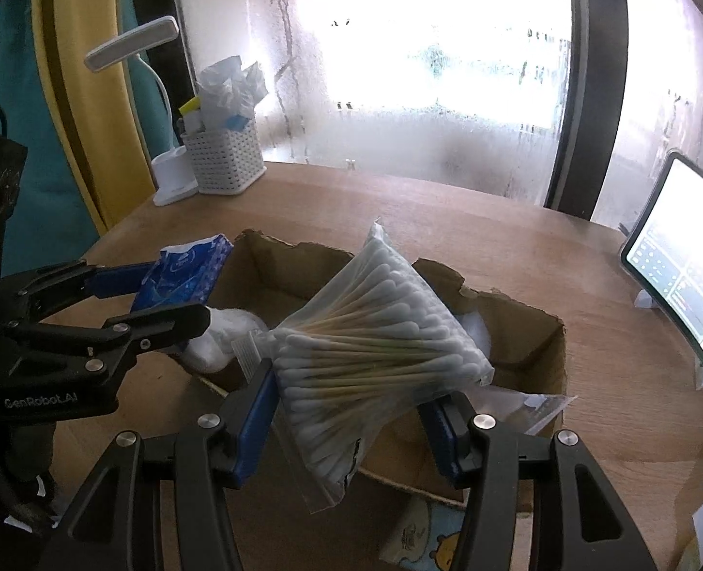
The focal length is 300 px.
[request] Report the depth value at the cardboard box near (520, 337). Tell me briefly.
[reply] 7.1 in, roughly.
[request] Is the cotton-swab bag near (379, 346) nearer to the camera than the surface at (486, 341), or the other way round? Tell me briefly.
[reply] The cotton-swab bag near (379, 346) is nearer.
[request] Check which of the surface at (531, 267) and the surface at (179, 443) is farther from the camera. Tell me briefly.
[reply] That's the surface at (531, 267).
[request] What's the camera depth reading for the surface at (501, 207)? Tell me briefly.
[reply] It's roughly 14.7 in from the lens.
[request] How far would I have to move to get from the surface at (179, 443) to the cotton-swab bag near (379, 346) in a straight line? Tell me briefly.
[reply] Around 2.7 in.
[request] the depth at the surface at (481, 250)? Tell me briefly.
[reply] 12.2 in or so.
